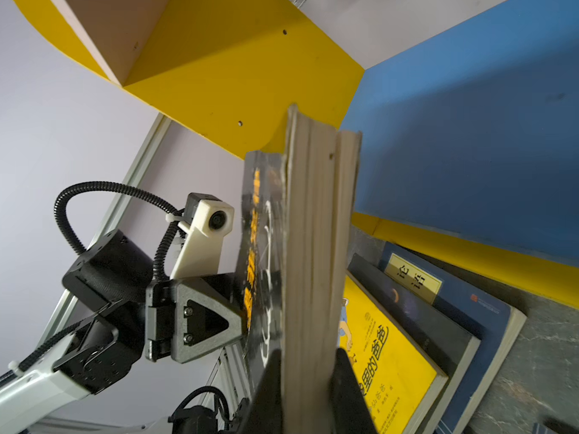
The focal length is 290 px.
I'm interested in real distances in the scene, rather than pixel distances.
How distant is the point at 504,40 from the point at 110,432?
2.159 ft

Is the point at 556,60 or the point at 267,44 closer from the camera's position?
the point at 556,60

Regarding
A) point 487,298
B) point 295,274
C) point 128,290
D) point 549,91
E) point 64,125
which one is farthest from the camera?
point 64,125

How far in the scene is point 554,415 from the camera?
0.712 feet

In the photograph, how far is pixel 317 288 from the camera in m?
0.077

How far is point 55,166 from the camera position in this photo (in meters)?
0.622

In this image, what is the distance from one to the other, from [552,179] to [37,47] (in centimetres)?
84.6

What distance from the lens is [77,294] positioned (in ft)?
0.923

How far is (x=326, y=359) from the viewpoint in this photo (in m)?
0.079

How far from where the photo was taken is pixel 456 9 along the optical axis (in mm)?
427

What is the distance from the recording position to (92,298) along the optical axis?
283 mm

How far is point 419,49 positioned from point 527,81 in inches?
6.28

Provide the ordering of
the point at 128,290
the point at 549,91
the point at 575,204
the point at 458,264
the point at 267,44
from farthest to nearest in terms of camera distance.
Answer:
the point at 267,44 > the point at 458,264 > the point at 128,290 > the point at 549,91 > the point at 575,204

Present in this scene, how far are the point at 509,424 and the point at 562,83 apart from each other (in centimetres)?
25.1

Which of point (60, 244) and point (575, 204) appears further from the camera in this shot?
point (60, 244)

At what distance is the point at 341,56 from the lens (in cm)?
39.8

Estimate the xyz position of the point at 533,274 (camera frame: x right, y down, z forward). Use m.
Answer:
(0.223, 0.049, 0.252)

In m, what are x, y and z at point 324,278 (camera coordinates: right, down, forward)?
(0.010, 0.015, 0.077)

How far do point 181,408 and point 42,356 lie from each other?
0.928ft

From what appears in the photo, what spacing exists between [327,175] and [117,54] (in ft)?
0.870

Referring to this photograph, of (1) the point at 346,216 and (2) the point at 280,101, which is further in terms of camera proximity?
(2) the point at 280,101

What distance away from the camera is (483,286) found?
294 millimetres

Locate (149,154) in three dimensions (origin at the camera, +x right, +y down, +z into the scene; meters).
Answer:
(-0.314, -0.133, 0.656)
